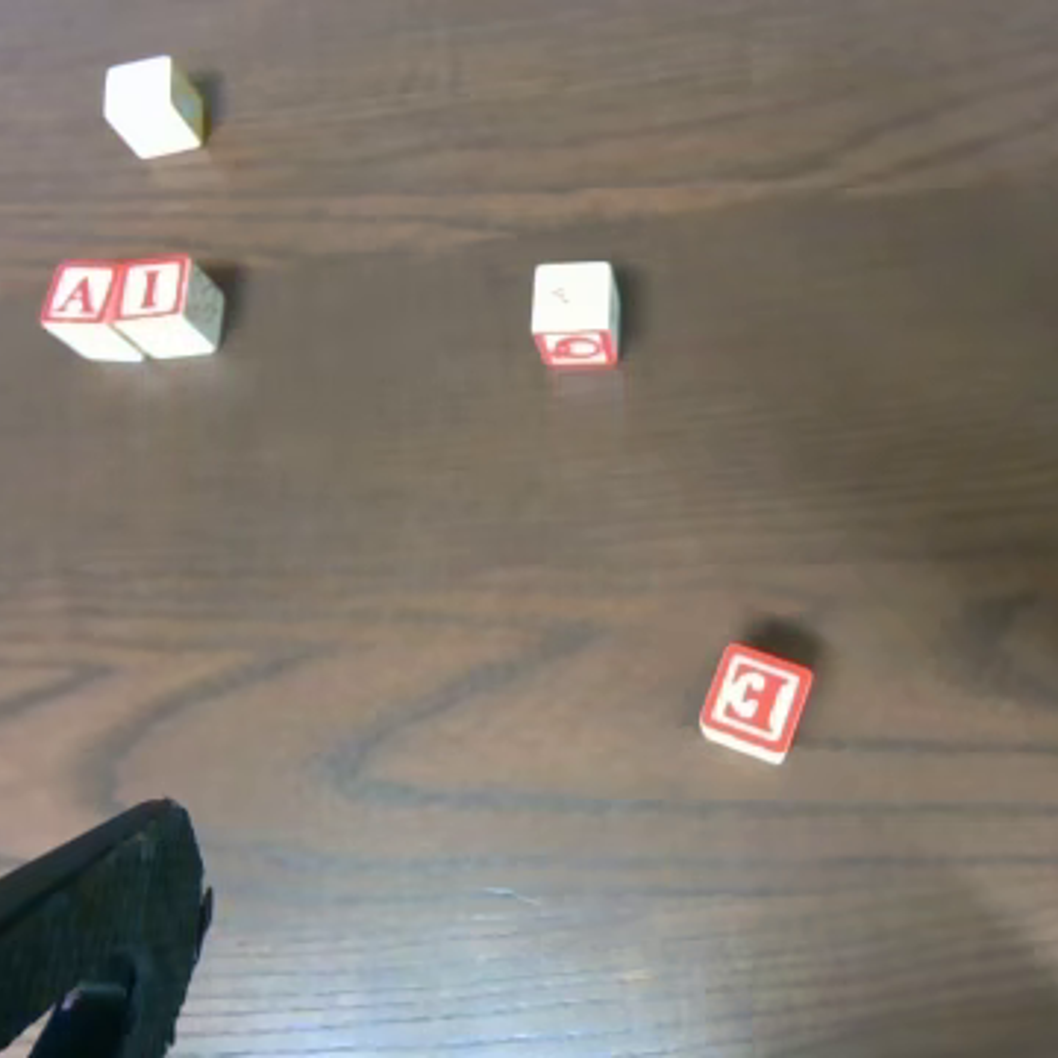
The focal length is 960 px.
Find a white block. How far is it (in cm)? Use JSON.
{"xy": [151, 101], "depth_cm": 42.8}
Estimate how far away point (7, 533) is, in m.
0.394
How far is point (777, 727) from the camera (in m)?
0.312
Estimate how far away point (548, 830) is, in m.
0.335
